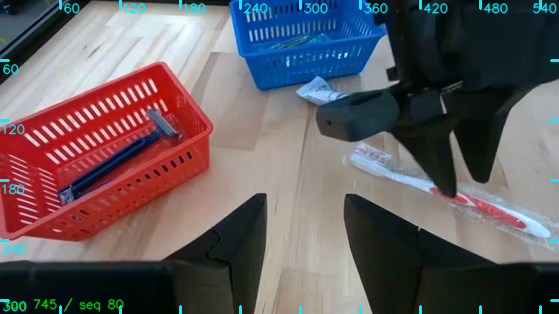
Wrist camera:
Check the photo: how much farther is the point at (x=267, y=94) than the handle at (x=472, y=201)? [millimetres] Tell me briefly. Looks like 89 mm.
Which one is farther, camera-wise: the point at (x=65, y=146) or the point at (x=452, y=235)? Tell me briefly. The point at (x=65, y=146) is the more distant one.
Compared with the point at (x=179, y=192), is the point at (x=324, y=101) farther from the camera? yes
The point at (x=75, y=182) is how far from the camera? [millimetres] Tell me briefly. Roughly 248 mm from the viewpoint.
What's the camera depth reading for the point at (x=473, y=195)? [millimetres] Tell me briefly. Somewhere near 240 mm.
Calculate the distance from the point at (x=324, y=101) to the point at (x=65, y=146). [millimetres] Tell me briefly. Estimated: 254 mm.
